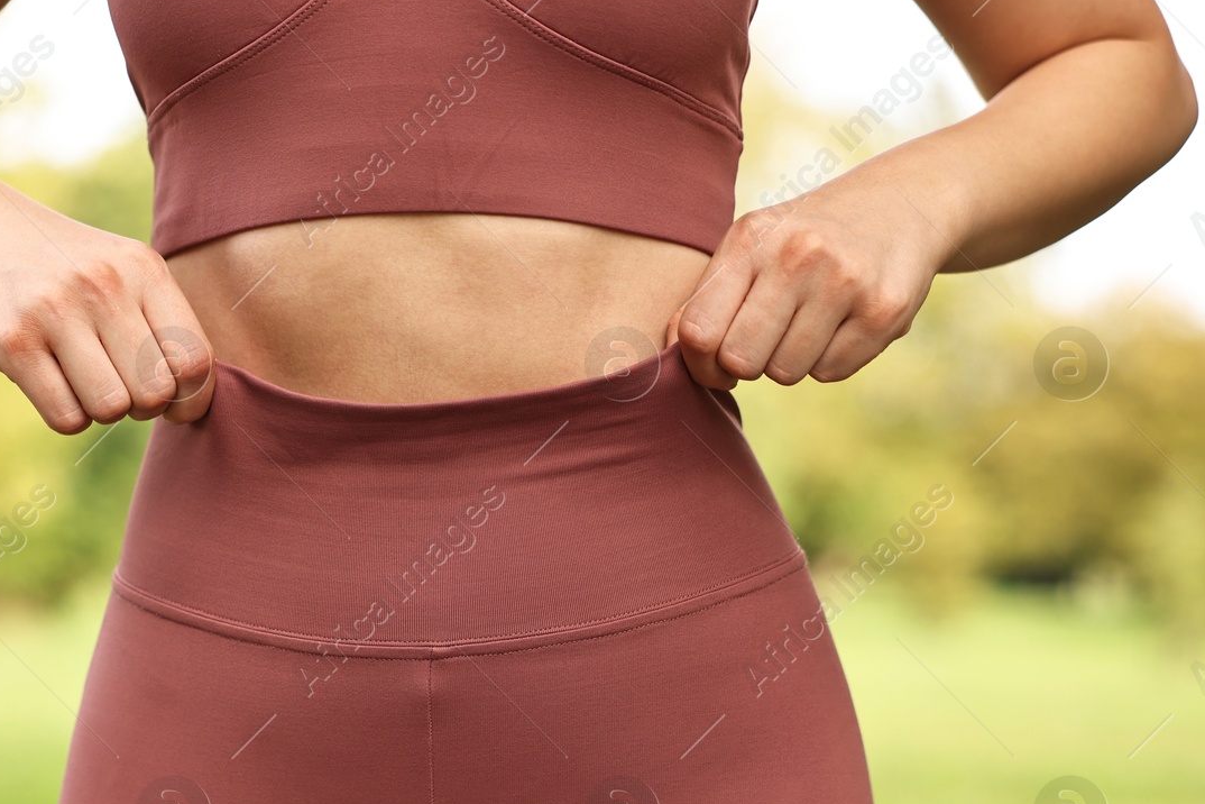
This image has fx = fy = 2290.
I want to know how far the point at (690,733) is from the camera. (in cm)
It's about 98.5 centimetres away.
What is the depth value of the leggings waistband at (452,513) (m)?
Close to 0.976 metres.
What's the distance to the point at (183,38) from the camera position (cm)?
The depth is 100.6 centimetres.
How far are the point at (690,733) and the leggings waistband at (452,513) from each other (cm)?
approx 14.0 centimetres
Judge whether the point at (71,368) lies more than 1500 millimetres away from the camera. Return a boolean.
False
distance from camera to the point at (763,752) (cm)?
Roughly 99.2 centimetres from the viewpoint.
